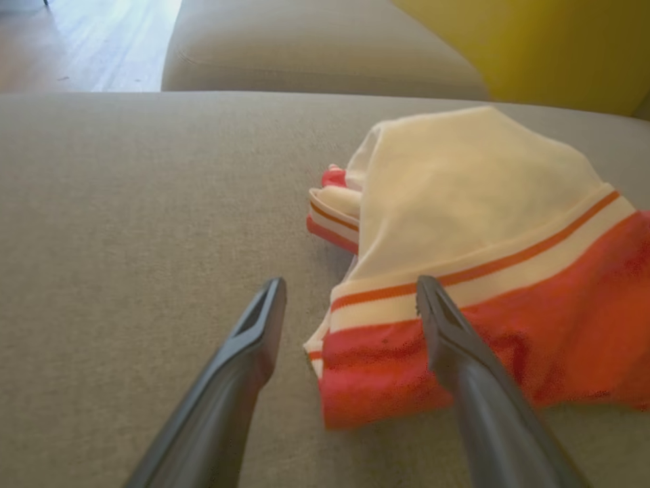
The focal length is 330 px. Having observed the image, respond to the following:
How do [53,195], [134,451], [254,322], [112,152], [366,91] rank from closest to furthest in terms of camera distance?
[254,322] < [134,451] < [53,195] < [112,152] < [366,91]

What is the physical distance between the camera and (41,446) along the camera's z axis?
108mm

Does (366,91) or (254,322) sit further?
(366,91)

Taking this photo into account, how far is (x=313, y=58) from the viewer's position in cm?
51.0

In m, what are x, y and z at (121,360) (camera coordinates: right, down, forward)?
(-0.078, 0.045, 0.129)

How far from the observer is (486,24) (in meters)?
0.652

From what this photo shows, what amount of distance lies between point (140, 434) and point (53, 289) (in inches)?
3.10

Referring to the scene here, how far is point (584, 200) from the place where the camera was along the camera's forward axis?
0.125 meters

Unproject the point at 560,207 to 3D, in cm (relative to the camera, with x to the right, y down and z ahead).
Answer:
(8.9, -1.4, 11.8)

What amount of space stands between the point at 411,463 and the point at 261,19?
25.22 inches

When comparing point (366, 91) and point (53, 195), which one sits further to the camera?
point (366, 91)

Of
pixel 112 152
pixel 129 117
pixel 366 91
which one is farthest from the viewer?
pixel 366 91

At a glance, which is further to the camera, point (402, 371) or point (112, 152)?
point (112, 152)

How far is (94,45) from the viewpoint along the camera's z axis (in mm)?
1373

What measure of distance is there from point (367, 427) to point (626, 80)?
31.94 inches

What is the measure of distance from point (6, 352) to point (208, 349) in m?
0.075

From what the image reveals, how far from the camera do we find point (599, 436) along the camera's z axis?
12.7cm

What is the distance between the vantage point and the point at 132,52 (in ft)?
4.513

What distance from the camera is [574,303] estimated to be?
0.318 ft

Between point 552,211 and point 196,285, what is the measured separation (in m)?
0.152

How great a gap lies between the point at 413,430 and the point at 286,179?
0.519 ft

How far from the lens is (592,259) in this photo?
112mm

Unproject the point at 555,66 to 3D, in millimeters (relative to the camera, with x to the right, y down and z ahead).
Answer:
(407, -315, 557)
